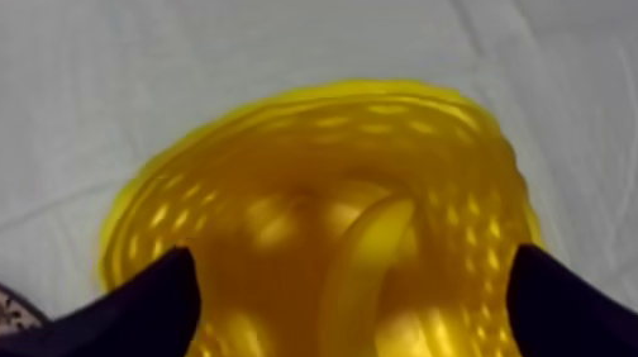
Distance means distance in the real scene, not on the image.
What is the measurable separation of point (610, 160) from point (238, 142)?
25.2 cm

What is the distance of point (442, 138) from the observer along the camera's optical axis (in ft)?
0.759

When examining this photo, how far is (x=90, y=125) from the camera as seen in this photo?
0.309 metres

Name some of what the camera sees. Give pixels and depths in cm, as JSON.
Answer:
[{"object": "banana", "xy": [377, 239], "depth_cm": 28.9}]

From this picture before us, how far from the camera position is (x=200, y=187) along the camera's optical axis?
0.765 feet

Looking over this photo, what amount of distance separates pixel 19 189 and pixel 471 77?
12.72 inches

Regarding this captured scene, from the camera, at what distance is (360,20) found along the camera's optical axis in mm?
318

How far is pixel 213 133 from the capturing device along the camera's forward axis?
0.649 ft

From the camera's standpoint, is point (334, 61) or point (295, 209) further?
point (334, 61)

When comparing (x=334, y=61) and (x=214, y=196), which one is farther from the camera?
(x=334, y=61)

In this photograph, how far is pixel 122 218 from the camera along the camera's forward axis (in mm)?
193

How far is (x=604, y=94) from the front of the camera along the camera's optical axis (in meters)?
0.308

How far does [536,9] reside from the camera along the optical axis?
0.319 meters

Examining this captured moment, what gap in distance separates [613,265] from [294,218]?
0.216m

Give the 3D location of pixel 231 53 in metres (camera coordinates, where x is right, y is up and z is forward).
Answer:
(-0.059, 0.082, 0.315)

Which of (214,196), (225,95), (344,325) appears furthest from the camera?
(225,95)

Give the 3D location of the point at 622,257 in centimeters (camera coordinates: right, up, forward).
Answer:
(20.6, -5.5, 28.8)

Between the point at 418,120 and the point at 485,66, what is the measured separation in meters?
0.116
